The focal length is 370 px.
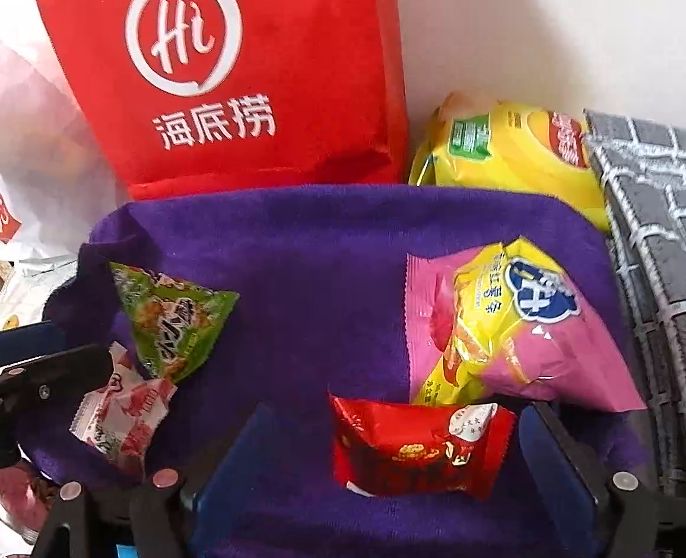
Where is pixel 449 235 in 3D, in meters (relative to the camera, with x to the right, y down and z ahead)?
(0.062, -0.026, 0.208)

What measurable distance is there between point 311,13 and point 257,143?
0.293ft

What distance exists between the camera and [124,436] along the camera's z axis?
0.506 feet

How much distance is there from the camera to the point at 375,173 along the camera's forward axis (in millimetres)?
214

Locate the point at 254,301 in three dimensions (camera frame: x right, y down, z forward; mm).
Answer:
(-54, 13, 219)

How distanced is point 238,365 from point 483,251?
0.459ft

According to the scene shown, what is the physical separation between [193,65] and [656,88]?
0.360 metres

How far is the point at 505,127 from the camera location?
218 mm

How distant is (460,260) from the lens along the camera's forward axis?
0.544ft

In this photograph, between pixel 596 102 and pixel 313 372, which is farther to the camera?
pixel 596 102

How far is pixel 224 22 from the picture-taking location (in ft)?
0.493

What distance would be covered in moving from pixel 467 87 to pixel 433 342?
0.725 feet

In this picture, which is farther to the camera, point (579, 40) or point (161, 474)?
point (579, 40)

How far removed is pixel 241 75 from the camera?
0.574 ft

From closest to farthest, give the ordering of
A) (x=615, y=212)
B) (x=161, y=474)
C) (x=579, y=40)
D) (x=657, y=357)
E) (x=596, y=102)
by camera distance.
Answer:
1. (x=161, y=474)
2. (x=657, y=357)
3. (x=615, y=212)
4. (x=579, y=40)
5. (x=596, y=102)

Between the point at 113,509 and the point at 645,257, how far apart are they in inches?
8.48

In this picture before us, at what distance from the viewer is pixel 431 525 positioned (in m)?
0.125

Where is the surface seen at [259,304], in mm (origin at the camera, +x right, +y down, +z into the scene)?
(-51, 15, 217)

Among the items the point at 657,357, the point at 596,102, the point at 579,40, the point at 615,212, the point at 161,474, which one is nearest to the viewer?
the point at 161,474

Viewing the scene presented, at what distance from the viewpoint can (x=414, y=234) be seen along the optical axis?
0.709 ft

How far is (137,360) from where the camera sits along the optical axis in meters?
0.201

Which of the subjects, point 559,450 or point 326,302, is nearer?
point 559,450
